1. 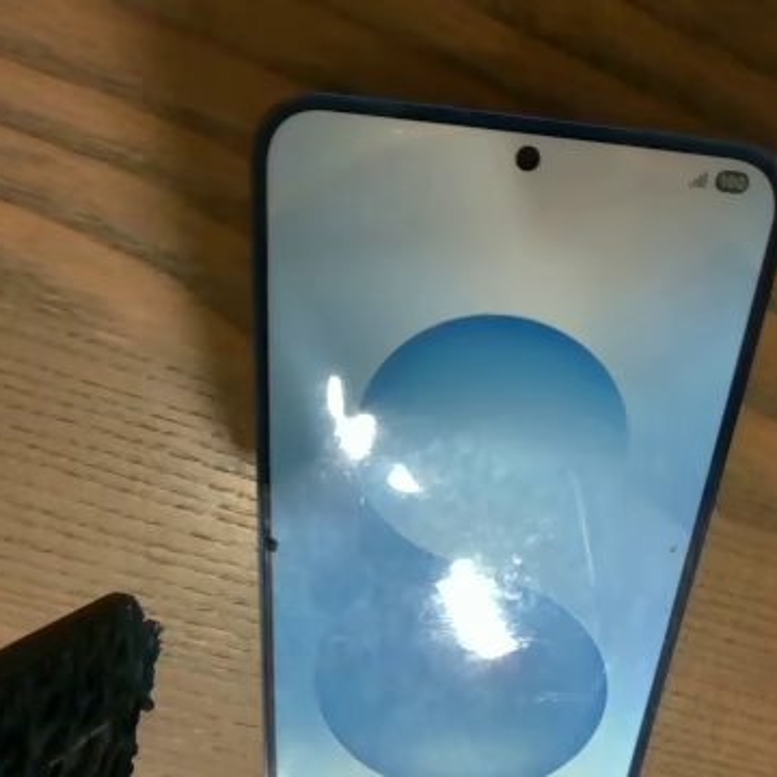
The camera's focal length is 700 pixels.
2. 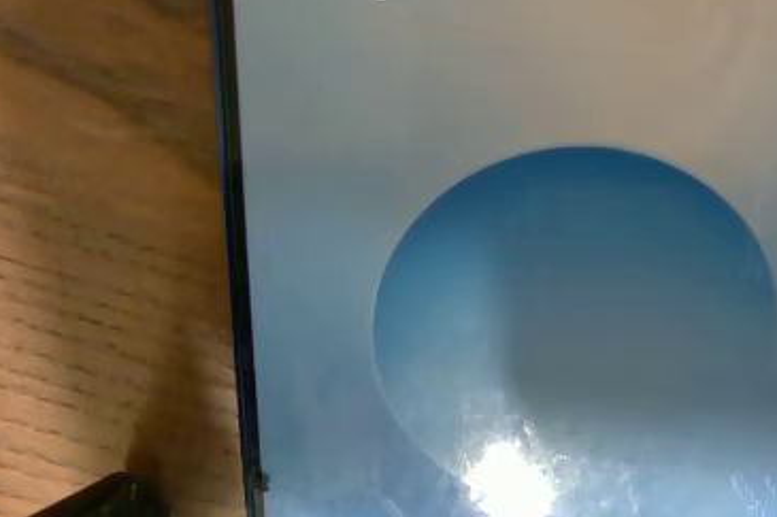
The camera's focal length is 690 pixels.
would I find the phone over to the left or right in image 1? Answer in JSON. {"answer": "right"}
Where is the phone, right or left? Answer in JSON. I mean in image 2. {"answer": "right"}
